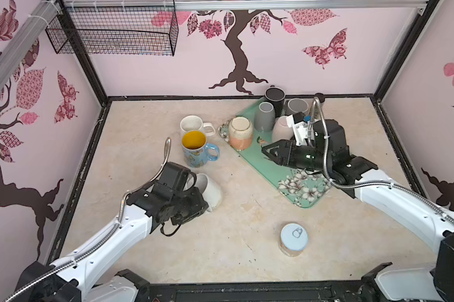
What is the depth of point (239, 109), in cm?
118.6
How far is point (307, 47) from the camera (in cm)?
112.0
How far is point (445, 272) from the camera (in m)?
0.44
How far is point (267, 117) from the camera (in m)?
1.07
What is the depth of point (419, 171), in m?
1.04
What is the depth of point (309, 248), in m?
0.85
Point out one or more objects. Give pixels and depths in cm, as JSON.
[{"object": "black wire basket", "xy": [106, 18], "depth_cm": 94.9}, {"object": "black mug", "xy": [275, 94], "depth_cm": 111.1}]
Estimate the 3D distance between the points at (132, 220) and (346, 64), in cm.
101.0
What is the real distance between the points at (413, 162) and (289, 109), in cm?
51.3
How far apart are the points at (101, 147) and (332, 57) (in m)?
0.96
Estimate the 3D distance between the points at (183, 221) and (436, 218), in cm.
54.8
